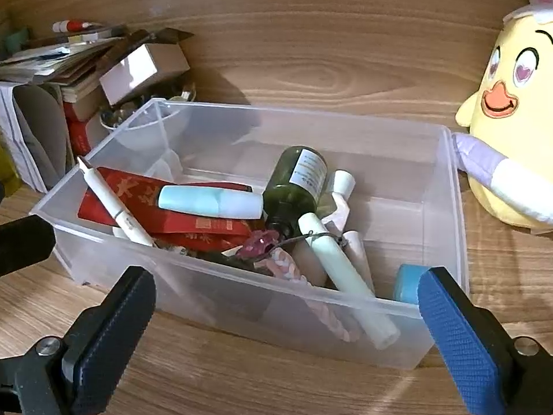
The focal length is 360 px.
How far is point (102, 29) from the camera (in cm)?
34.8
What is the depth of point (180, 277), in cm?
17.7
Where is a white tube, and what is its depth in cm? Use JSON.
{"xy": [379, 327], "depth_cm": 15.3}
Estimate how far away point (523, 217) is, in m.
0.213
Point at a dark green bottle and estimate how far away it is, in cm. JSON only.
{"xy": [298, 177], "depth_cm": 26.0}
